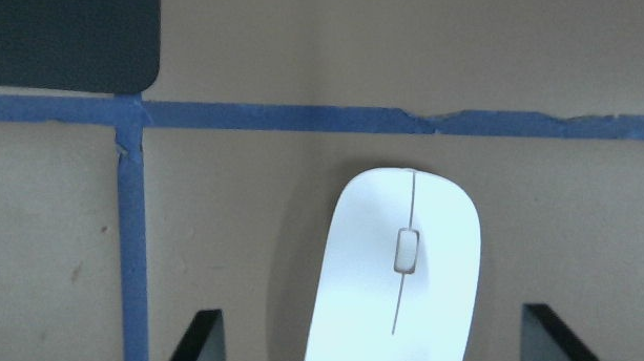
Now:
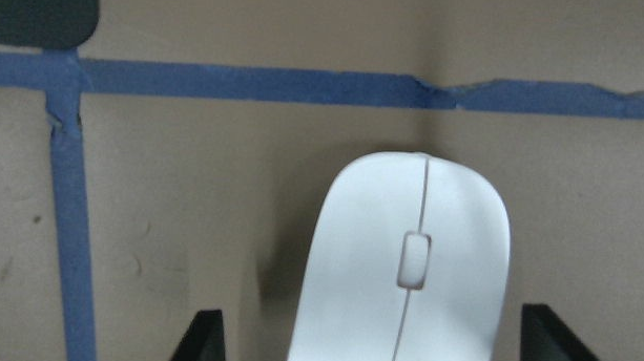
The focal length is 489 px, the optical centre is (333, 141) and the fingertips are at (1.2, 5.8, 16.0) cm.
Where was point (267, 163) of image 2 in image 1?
[289, 179]
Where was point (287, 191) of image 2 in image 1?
[305, 201]
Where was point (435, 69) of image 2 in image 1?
[418, 104]
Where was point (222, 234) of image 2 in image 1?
[253, 237]
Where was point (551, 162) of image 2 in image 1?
[511, 173]
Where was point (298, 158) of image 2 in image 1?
[313, 175]
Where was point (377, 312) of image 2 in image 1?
[378, 293]
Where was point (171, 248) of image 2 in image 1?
[212, 250]
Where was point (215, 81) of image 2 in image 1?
[248, 116]
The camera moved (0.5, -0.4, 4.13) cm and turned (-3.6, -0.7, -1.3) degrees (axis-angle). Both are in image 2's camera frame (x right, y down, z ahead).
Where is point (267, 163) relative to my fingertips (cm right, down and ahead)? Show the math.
Same point in image 1: (289, 179)
Lens distortion: small
Corrected for the turn = (289, 179) rotated by (3.6, 0.7, 1.3) degrees = (295, 147)
Parallax in x = 295 - 267 = 28 px
Pixels from centre = 295 - 333 = -38 px
Depth = (focal length * move right - pixels from centre * move ahead) / parallax = (489 * 0.5 - (-38) * 4.13) / 28 = (244.5 - (-156.94)) / 28 = 401.44 / 28 = 14.3 cm
Right of the camera = (x - centre x) * depth / focal length = (267 - 333) * 14.3 / 489 = -1.9 cm
Down from the camera = (y - centre y) * depth / focal length = (163 - 141) * 14.3 / 489 = 0.6 cm
From the fingertips = (right, down, depth) - fingertips = (-1.9, 0.6, 14.3) - (1.2, 5.8, 16.0) = (-3.1, -5.2, -1.7) cm
Would closing now pinch that exact spot? no
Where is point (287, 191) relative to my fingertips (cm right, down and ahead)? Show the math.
Same point in image 1: (305, 201)
Lens distortion: small
Corrected for the turn = (305, 201) rotated by (3.6, 0.7, 1.3) degrees = (310, 169)
Parallax in x = 310 - 287 = 23 px
Pixels from centre = 310 - 333 = -23 px
Depth = (focal length * move right - pixels from centre * move ahead) / parallax = (489 * 0.5 - (-23) * 4.13) / 23 = (244.5 - (-94.99)) / 23 = 339.49 / 23 = 14.8 cm
Right of the camera = (x - centre x) * depth / focal length = (287 - 333) * 14.8 / 489 = -1.4 cm
Down from the camera = (y - centre y) * depth / focal length = (191 - 141) * 14.8 / 489 = 1.5 cm
From the fingertips = (right, down, depth) - fingertips = (-1.4, 1.5, 14.8) - (1.2, 5.8, 16.0) = (-2.6, -4.3, -1.2) cm
Would closing now pinch that exact spot? no
